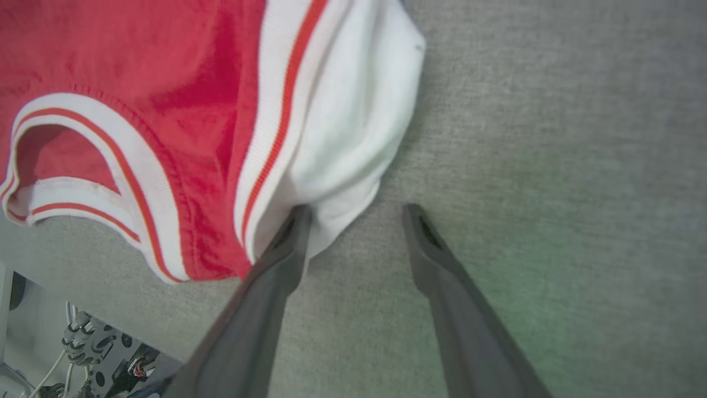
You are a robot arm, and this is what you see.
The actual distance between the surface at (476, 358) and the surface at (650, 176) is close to 0.067 metres.
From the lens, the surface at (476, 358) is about 0.060 metres away.
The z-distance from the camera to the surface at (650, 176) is 0.068 metres.
